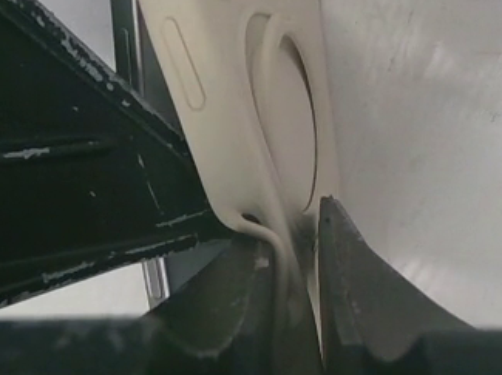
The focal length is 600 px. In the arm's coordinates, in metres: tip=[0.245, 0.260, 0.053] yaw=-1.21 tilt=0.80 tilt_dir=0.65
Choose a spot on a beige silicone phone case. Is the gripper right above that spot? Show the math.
Beige silicone phone case: pixel (235, 34)
Going straight down, the gripper lands at: (302, 212)
Gap right in the image ≈ -0.008 m
Gap up in the image ≈ 0.044 m
Image right, in the arm's axes = (cos(yaw), sin(yaw)) = (cos(-1.21), sin(-1.21)) = (0.353, -0.936)
Image up, in the arm's axes = (-sin(yaw), cos(yaw)) = (0.936, 0.353)
Move = gap right × image right + gap up × image up = -0.008 × (0.353, -0.936) + 0.044 × (0.936, 0.353) = (0.038, 0.023) m
Goal = tip + move = (0.245, 0.260) + (0.038, 0.023) = (0.283, 0.283) m
Distance to move = √(0.038² + 0.023²) = 0.044 m
Lined up (within 0.02 m)? 0.044 ≥ 0.02, so no
